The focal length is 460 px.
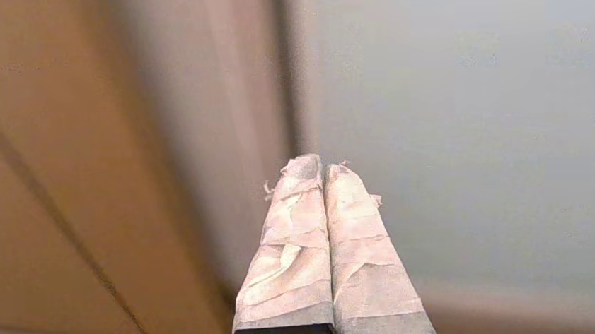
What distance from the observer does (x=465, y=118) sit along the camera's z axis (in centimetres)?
56.1

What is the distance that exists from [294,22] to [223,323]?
1.623 ft

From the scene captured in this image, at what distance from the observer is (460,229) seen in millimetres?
711

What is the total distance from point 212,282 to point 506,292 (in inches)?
20.31

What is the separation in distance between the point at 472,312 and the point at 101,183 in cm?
68.9

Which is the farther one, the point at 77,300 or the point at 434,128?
the point at 77,300

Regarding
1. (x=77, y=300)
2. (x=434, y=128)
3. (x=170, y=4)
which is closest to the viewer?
(x=170, y=4)

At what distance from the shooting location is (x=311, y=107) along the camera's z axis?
58.0 cm

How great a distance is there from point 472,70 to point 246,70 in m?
0.25

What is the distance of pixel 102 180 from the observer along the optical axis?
503mm

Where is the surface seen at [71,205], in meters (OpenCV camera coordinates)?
(-0.275, 0.047, 0.545)

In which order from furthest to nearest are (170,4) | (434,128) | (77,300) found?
(77,300) → (434,128) → (170,4)

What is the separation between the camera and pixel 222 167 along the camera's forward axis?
0.63 metres

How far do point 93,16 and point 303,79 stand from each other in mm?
245

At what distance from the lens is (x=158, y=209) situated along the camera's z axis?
52.7cm

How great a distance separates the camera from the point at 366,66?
527 mm

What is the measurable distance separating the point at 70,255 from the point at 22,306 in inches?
10.89

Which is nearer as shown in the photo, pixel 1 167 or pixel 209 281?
pixel 1 167

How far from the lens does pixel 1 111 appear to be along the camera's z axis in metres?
0.45

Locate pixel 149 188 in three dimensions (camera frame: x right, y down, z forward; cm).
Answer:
(-16.4, 2.5, 50.2)

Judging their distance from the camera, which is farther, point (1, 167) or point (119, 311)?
point (119, 311)

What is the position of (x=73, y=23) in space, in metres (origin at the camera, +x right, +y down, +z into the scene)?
(-0.181, -0.115, 0.367)

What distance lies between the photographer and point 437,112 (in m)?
0.56
